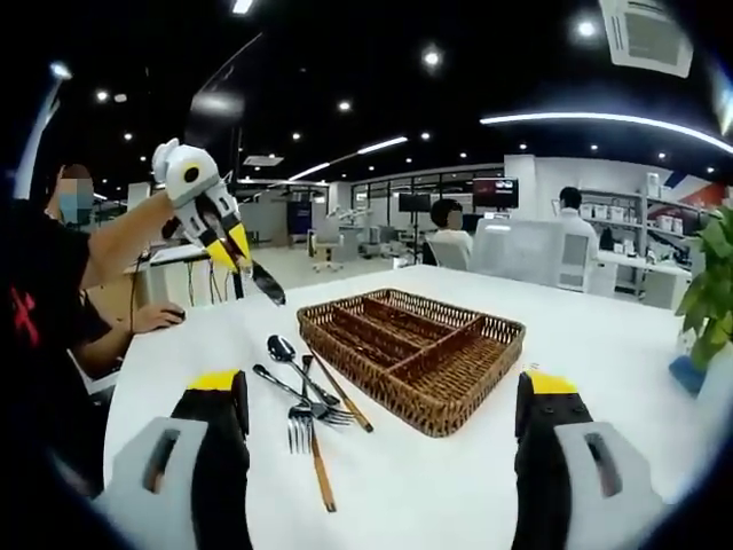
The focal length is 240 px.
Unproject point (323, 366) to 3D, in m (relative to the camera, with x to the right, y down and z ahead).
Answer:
(-0.086, 0.153, 0.343)

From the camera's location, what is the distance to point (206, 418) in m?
0.055

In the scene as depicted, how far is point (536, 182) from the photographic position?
3.892 meters

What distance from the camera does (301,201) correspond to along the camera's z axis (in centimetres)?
559.9

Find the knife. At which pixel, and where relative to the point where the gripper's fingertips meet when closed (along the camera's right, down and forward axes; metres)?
[266,283], offset (-0.118, -0.039, 0.083)

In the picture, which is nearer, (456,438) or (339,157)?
(456,438)

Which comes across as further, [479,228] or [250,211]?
[250,211]

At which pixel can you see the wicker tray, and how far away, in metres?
(412,344), 0.331 metres

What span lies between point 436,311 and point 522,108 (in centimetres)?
383.1

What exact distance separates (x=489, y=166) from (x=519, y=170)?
2.762ft

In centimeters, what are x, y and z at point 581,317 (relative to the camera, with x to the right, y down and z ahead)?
(55.4, 14.3, 48.2)

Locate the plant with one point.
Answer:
(710, 287)

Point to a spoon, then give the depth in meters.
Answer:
(281, 347), 0.364 meters

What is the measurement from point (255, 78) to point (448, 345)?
358.7 cm

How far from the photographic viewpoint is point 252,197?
5.311 metres

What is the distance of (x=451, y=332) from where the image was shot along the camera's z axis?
37.3 centimetres

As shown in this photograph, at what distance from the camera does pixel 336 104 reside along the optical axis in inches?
127.10

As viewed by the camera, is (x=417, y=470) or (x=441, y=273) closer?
(x=417, y=470)

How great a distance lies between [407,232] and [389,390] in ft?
17.826

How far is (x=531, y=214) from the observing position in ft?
13.098

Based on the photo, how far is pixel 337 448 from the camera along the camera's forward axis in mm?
196
